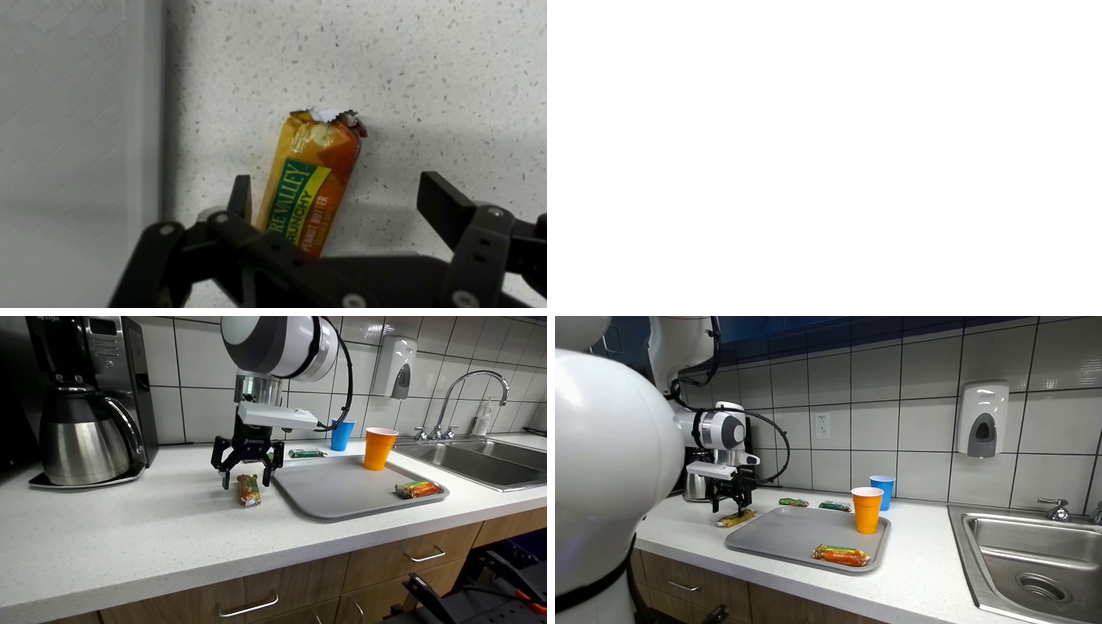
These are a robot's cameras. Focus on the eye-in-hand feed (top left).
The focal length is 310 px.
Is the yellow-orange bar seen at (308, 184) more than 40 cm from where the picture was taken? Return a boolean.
False
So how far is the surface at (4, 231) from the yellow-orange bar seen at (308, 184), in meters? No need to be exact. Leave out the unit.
0.17
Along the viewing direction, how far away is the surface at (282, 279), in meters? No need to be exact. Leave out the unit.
0.08
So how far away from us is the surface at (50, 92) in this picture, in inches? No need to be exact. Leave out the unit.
6
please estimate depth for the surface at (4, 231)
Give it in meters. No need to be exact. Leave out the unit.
0.17
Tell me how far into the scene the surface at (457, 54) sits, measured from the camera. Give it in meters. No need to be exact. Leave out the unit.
0.18
